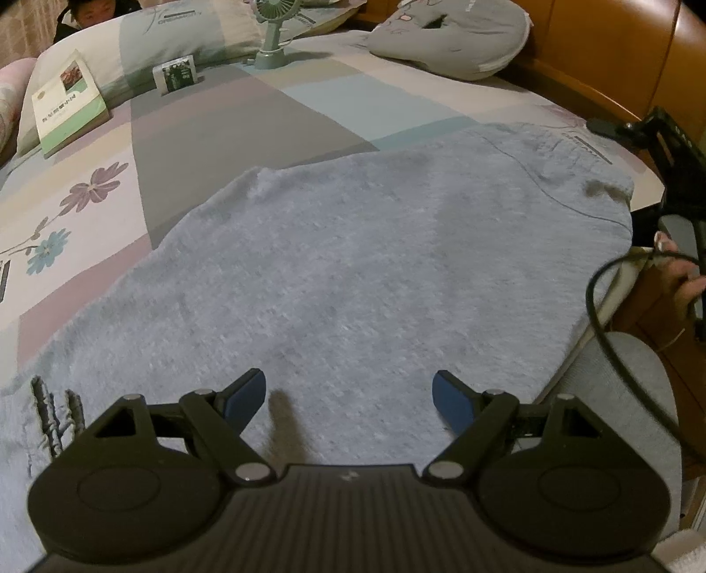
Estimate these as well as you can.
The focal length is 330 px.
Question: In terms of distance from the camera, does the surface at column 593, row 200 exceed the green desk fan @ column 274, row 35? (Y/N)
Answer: N

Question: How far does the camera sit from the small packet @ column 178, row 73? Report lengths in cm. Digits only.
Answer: 46.0

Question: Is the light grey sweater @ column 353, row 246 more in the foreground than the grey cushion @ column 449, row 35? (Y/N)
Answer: Y

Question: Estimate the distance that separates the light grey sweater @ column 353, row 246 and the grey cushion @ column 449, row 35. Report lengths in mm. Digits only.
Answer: 555

